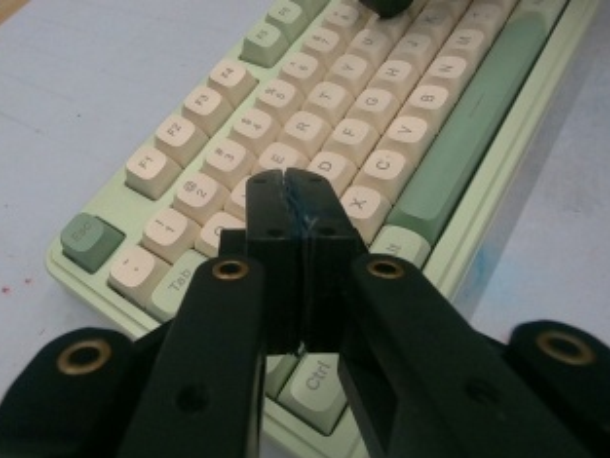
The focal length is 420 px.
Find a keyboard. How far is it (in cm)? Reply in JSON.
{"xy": [394, 104], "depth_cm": 17.2}
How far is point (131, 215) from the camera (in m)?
0.17
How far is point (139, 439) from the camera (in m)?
0.04
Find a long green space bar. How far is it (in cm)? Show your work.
Pixel: (435, 190)
Edges: (453, 111), (493, 135)
Size in the image = sqrt((493 - 453)^2 + (135 - 111)^2) = 47 px
True size: about 1.7 cm
Depth = focal length * true size / size in the image = 420 * 1.7 / 47 = 15.2 cm
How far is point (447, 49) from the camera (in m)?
0.18
